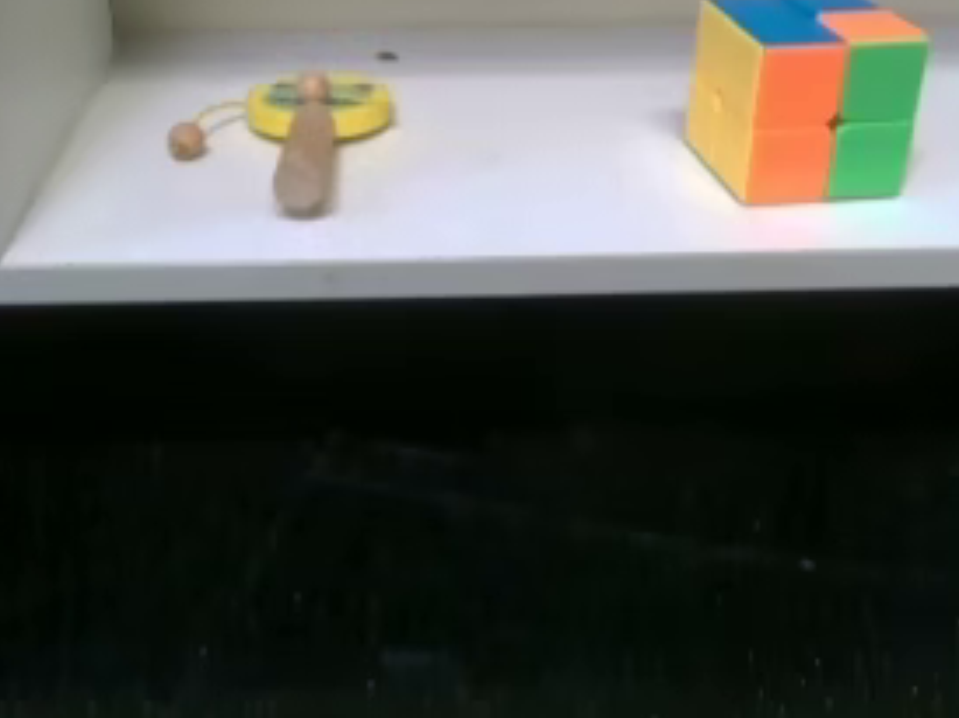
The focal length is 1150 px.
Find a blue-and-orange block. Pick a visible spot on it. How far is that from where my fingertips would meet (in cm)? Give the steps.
Where the fingertips would meet: at (386, 628), depth: about 9.7 cm
Blue-and-orange block: at (813, 57), depth: about 31.6 cm
Ahead = object depth - fingertip depth = 31.6 - 9.7 = 21.9 cm
Right of the fingertips: about 11.9 cm
Down from the fingertips: about -8.0 cm
Distance = sqrt(ahead^2 + right^2 + down^2) = sqrt(21.9^2 + 11.9^2 + (-8.0)^2) = 26.2 cm
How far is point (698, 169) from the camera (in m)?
0.362
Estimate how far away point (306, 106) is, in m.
0.377
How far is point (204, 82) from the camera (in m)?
0.435
